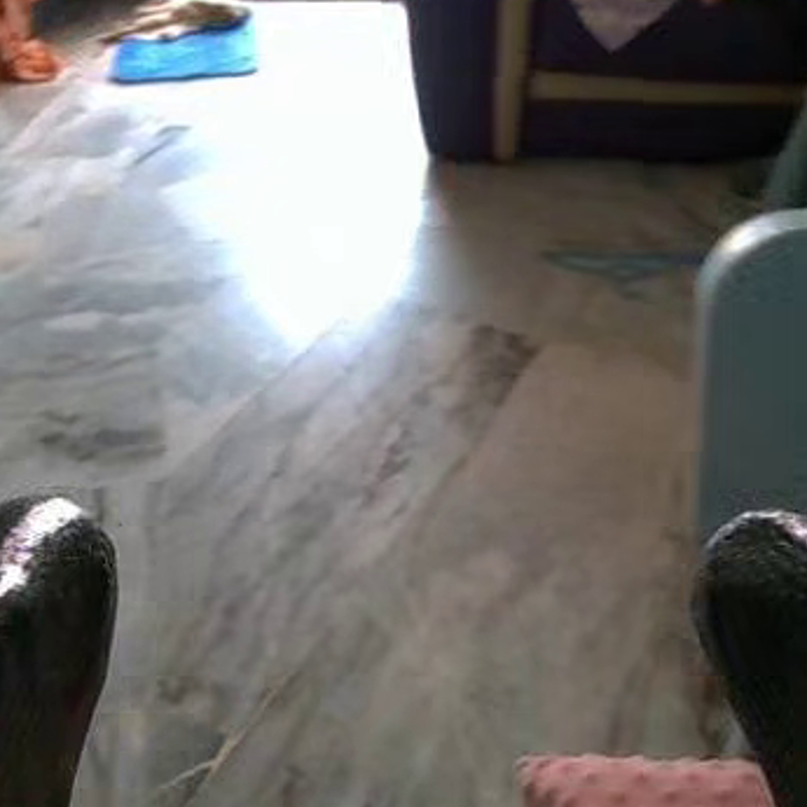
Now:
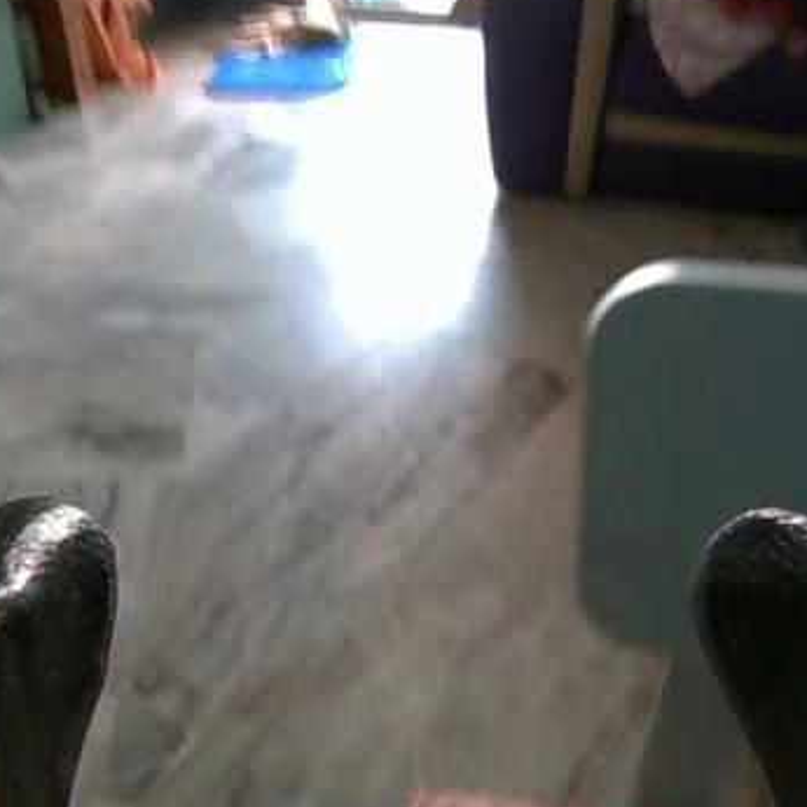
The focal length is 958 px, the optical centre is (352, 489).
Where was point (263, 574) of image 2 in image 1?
[269, 565]
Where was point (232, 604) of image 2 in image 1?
[244, 599]
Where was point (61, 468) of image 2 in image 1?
[40, 480]
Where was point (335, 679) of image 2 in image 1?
[362, 661]
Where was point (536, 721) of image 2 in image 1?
[566, 677]
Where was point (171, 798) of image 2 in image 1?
[221, 800]
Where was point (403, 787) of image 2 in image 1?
[451, 757]
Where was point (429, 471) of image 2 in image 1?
[414, 444]
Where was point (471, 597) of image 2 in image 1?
[479, 564]
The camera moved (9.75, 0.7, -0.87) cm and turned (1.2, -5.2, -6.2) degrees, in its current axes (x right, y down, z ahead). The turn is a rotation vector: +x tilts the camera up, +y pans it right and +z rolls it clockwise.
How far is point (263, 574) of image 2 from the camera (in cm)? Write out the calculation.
In image 1: (269, 565)
Lens distortion: small
With the camera's turn undone = (269, 565) rotated by (-1.2, 5.2, 6.2) degrees = (347, 580)
Disparity in x = 347 − 263 = 84 px
Pixels from centre = 347 − 352 = -5 px
Depth = (focal length × move right − pixels from centre × move ahead) / disparity = (958 × 9.75 − (-5) × (-0.87)) / 84 = (9340.5 − 4.35) / 84 = 9336.15 / 84 = 111.1 cm
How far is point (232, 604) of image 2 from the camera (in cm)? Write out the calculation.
In image 1: (244, 599)
Lens distortion: small
With the camera's turn undone = (244, 599) rotated by (-1.2, 5.2, 6.2) degrees = (319, 611)
Disparity in x = 319 − 232 = 87 px
Pixels from centre = 319 − 352 = -33 px
Depth = (focal length × move right − pixels from centre × move ahead) / disparity = (958 × 9.75 − (-33) × (-0.87)) / 87 = (9340.5 − 28.71) / 87 = 9311.79 / 87 = 107.0 cm
